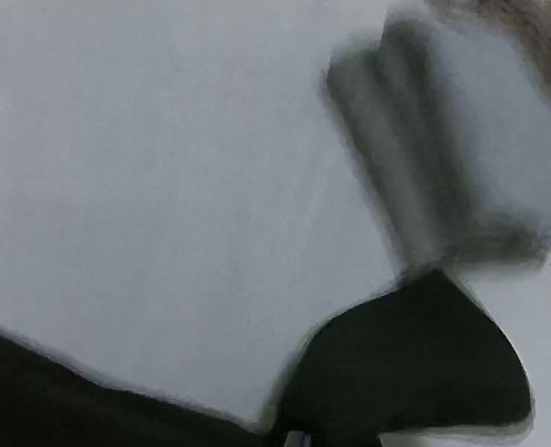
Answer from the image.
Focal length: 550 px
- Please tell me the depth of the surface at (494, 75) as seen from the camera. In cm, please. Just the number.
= 36.6
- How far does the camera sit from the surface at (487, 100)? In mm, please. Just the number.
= 349
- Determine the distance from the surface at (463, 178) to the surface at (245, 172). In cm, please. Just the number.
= 13.5
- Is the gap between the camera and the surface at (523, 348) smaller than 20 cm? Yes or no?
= no
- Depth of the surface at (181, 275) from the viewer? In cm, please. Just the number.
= 24.5
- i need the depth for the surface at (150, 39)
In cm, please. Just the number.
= 31.7
